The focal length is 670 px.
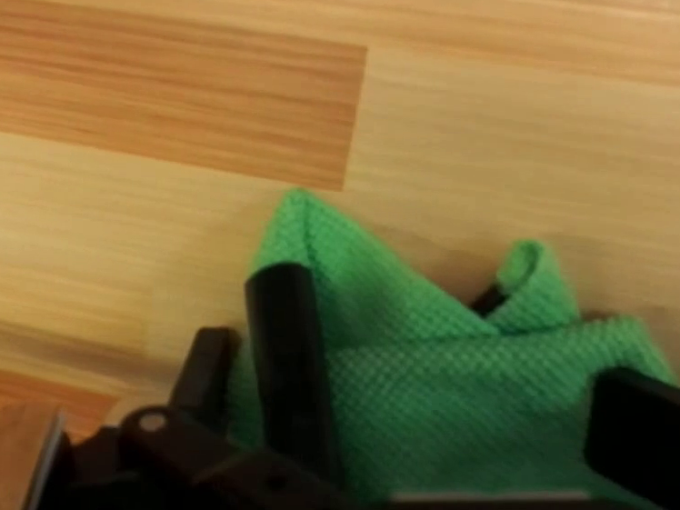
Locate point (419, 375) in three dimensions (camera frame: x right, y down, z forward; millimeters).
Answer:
(16, 25, 139)

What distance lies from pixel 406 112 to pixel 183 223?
0.188 ft

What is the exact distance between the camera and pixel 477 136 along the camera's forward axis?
0.466 feet

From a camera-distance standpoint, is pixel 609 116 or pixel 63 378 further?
pixel 63 378

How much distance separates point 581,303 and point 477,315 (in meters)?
0.023

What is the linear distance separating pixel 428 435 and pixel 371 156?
0.201 feet

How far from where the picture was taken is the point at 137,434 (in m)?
0.107

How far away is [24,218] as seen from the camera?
0.162 m

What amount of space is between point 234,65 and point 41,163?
0.054 m

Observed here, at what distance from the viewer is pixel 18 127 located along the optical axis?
0.523 ft

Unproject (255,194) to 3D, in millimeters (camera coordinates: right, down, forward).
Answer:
(-19, -14, 152)

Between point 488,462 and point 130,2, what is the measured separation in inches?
5.09

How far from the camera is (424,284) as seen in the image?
0.141 metres

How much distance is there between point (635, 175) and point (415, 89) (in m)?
0.047

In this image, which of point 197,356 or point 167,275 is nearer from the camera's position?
point 197,356

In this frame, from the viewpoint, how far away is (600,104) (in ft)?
0.448

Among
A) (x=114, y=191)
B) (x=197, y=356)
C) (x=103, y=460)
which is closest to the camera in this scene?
(x=103, y=460)

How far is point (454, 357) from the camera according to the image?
138mm

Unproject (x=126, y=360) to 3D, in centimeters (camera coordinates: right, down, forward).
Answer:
(-5.3, 2.6, 16.4)

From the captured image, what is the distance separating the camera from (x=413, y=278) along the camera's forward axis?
14.2cm

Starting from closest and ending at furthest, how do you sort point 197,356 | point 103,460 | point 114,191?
point 103,460 → point 197,356 → point 114,191

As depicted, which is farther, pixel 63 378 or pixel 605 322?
pixel 63 378

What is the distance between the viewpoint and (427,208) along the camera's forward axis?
14.6 cm
